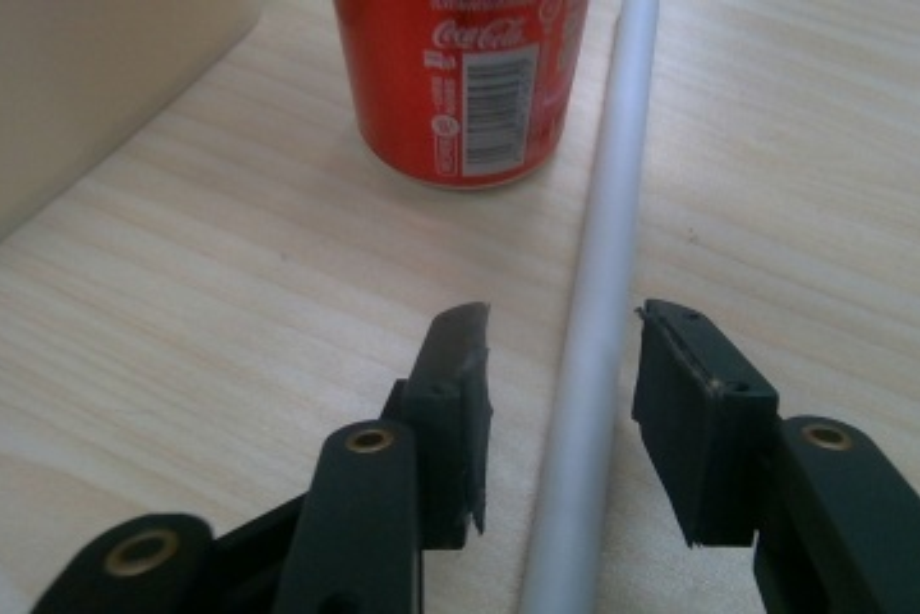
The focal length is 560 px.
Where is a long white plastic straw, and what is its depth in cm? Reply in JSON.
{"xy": [563, 548], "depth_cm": 10.6}
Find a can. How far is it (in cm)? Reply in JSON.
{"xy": [458, 65], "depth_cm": 11.0}
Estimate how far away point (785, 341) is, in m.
0.134
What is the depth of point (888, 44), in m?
0.196
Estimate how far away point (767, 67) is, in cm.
18.4
